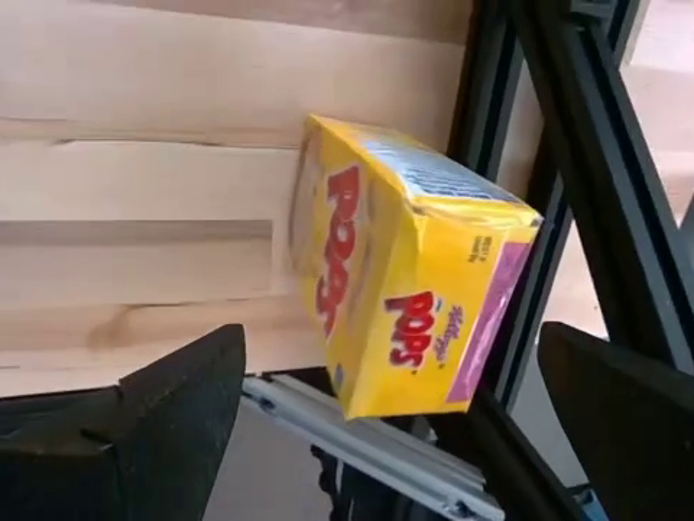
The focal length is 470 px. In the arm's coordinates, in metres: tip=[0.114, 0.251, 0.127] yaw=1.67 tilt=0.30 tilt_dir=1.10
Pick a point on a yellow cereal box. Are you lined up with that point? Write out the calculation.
Yellow cereal box: at (412, 233)
Spot straight below the gripper: (373, 293)
Error right in the image ≈ 0.008 m
Error up in the image ≈ 0.019 m
Image right, in the arm's axes = (cos(yaw), sin(yaw)) = (cos(1.67), sin(1.67)) = (-0.099, 0.995)
Image up, in the arm's axes = (-sin(yaw), cos(yaw)) = (-0.995, -0.099)
Move = error right × image right + error up × image up = 0.008 × (-0.099, 0.995) + 0.019 × (-0.995, -0.099) = (-0.020, 0.006) m
New position = tip + move = (0.114, 0.251) + (-0.020, 0.006) = (0.094, 0.257) m
Distance to move = √((-0.020)² + 0.006²) = 0.021 m
Lined up (within 0.02 m)? 0.021 ≥ 0.02, so no
